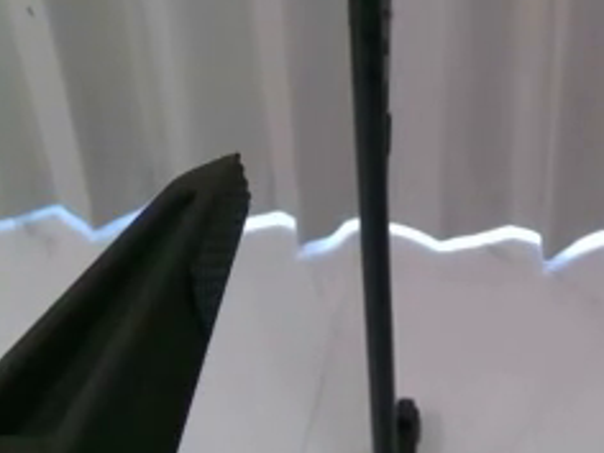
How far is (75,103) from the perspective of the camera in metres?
1.420

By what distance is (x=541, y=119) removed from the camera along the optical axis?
50.76 inches

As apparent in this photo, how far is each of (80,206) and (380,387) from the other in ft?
2.904

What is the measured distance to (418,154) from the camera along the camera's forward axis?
137.9cm

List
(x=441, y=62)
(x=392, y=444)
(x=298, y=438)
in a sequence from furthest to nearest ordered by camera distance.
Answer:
(x=441, y=62)
(x=298, y=438)
(x=392, y=444)

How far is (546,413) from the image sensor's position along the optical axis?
1.039 metres

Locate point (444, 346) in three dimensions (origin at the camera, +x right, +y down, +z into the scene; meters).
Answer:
(0.201, 0.170, 1.167)

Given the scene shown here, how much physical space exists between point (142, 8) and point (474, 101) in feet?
1.737

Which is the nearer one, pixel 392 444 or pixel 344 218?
pixel 392 444

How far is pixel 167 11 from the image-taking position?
1319 mm

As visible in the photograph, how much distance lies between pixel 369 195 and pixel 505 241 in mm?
754

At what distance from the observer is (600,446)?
984mm

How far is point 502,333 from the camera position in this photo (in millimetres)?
1175

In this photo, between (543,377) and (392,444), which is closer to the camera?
(392,444)

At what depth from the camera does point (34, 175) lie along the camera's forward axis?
153.7 cm

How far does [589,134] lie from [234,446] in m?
0.721

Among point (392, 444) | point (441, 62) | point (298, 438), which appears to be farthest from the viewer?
point (441, 62)

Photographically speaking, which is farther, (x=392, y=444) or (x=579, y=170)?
(x=579, y=170)

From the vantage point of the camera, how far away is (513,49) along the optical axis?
1266 mm

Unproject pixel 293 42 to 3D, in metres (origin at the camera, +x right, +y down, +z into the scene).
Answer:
(-0.009, -0.281, 1.294)

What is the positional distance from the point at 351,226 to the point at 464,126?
252mm

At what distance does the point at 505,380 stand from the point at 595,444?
15.5 centimetres

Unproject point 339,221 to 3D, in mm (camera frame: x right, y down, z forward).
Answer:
(66, -9, 1415)
